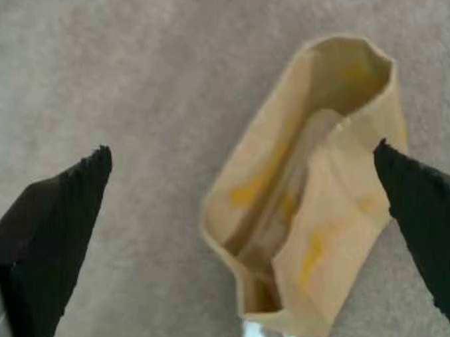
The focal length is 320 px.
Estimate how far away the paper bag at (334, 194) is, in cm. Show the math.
True size ≈ 13.1 cm
Edge pixels: (238, 143), (387, 222)
Size in pixels = sqrt((387 - 238)^2 + (222 - 143)^2) = 169 px
Depth = focal length * true size / size in pixels = 320 * 13.1 / 169 = 24.8 cm
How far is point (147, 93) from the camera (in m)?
0.353
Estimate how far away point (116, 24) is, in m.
0.391
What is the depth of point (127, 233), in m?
0.318
